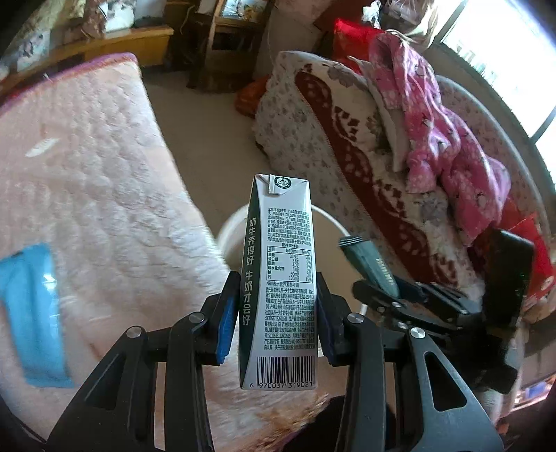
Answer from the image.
the spot at pixel (397, 289) depth from viewpoint: 7.1 inches
measured distance the spot at pixel (442, 339) to the spot at pixel (302, 256): 4.6 inches
the spot at pixel (356, 196) depth from viewpoint: 22.2 inches
depth reading for the spot at pixel (382, 236): 21.4 inches
